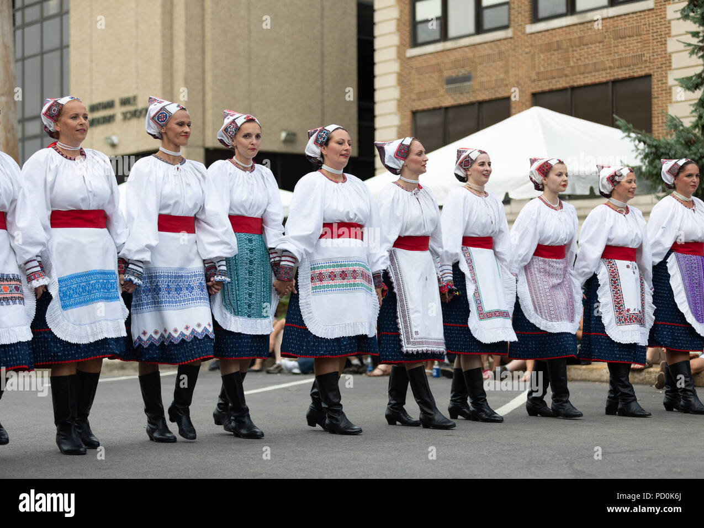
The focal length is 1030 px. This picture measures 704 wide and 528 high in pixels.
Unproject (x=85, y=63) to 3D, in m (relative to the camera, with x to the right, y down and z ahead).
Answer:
(-7.97, -6.00, 30.86)

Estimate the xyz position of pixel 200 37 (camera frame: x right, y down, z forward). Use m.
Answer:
(-4.18, -6.23, 28.34)

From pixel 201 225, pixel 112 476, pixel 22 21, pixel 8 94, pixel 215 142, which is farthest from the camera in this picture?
pixel 22 21

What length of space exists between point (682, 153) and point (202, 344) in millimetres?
8791

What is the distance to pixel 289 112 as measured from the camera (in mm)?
29684

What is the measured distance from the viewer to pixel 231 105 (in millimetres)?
28744

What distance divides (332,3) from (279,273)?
24.7 m

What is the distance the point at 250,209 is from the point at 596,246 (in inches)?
122

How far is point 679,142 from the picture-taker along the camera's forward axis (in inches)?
534

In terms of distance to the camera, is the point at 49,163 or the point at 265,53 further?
the point at 265,53

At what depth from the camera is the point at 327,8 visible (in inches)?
1192

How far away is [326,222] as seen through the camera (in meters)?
7.18

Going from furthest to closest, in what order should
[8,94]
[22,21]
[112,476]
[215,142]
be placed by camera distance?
1. [22,21]
2. [215,142]
3. [8,94]
4. [112,476]

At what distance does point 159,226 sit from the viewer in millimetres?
6646

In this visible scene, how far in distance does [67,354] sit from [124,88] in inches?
960

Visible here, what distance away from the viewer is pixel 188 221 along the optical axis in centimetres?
674

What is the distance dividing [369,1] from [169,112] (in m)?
25.6

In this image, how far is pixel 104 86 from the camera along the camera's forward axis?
98.7 ft

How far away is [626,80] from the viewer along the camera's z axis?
20.5 m

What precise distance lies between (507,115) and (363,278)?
15934 mm

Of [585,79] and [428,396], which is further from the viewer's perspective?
[585,79]

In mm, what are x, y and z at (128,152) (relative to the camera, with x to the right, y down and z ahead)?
(-6221, -3118, 28723)

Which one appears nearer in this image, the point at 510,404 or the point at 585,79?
the point at 510,404
